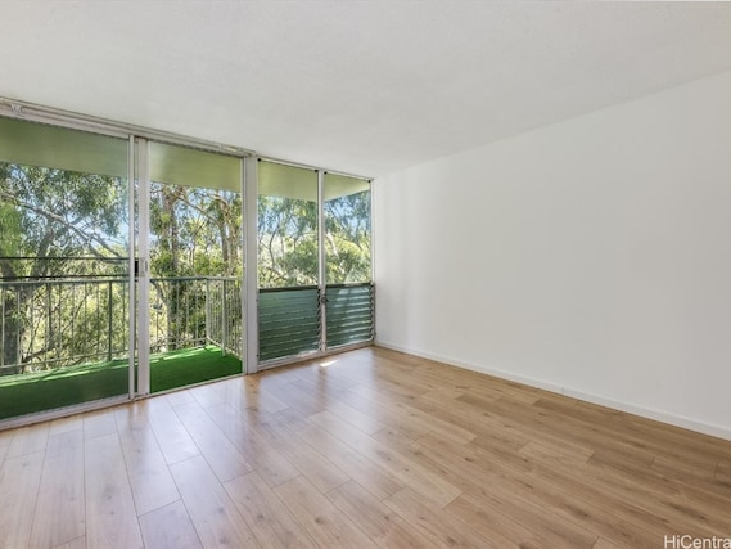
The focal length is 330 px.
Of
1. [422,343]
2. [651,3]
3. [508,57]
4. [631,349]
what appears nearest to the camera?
[651,3]

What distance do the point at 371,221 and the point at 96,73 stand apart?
327 cm

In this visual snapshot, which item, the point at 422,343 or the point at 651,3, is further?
the point at 422,343

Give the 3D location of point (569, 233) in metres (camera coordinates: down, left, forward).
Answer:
(-0.35, -1.72, 2.84)

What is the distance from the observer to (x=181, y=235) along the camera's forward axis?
3.31 m

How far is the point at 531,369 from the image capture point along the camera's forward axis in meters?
3.11

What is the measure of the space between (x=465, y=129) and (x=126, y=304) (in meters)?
3.32

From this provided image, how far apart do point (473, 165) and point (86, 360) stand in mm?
4378

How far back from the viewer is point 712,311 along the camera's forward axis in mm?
2208

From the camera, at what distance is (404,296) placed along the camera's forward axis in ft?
14.2

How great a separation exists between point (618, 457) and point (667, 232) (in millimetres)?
1556

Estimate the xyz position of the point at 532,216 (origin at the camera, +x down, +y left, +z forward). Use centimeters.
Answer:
(-53, -153, 308)

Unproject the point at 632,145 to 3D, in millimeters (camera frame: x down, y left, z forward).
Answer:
(-951, -1974, 2497)

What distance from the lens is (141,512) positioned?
1.50 m

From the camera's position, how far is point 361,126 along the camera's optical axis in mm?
2865

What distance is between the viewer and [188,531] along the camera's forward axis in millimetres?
1386

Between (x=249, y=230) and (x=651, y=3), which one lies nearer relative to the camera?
(x=651, y=3)

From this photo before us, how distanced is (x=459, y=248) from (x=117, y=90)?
10.5ft

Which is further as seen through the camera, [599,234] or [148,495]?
[599,234]

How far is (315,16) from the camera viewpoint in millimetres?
1583

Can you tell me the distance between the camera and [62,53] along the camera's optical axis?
1.79 metres

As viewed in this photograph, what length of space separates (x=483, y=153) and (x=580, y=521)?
303cm

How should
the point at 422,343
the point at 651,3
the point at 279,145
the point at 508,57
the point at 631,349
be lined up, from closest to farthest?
the point at 651,3 → the point at 508,57 → the point at 631,349 → the point at 279,145 → the point at 422,343
